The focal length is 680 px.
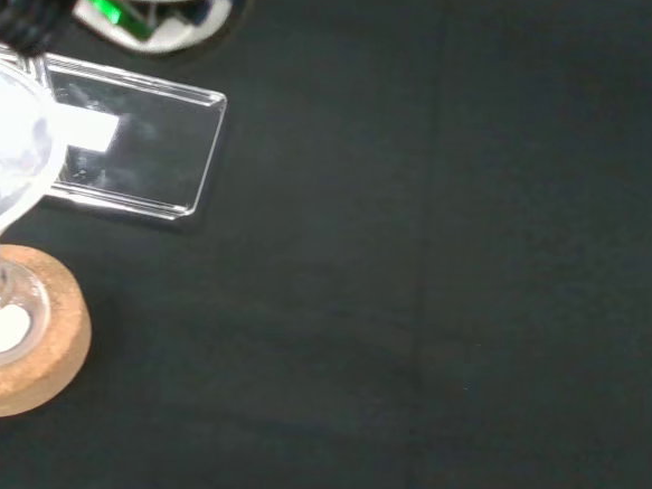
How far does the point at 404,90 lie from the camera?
493 mm

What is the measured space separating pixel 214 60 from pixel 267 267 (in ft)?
0.548

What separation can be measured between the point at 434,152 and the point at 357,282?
0.120m

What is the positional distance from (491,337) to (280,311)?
0.124m

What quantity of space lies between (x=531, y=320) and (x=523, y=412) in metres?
0.058

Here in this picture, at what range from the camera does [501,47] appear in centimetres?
53.2

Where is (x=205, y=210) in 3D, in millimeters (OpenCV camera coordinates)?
(-73, -20, 415)

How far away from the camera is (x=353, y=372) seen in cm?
37.6

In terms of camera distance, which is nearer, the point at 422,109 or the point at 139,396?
the point at 139,396

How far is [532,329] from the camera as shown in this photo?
406 millimetres

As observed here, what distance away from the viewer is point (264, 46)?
0.493 metres

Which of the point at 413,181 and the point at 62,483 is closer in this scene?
the point at 62,483

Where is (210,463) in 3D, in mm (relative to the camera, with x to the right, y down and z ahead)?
(-57, 110, 346)

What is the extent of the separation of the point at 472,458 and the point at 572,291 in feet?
0.422

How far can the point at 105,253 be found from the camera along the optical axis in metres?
0.392

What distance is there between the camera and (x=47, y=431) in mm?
344

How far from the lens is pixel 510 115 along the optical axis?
0.496m

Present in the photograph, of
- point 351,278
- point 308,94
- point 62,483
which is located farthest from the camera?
point 308,94

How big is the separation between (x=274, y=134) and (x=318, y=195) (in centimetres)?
5.4

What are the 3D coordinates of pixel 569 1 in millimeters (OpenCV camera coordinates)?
(205, -205, 575)

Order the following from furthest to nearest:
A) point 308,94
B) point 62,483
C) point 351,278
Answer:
point 308,94
point 351,278
point 62,483

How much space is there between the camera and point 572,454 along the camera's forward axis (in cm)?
37.2
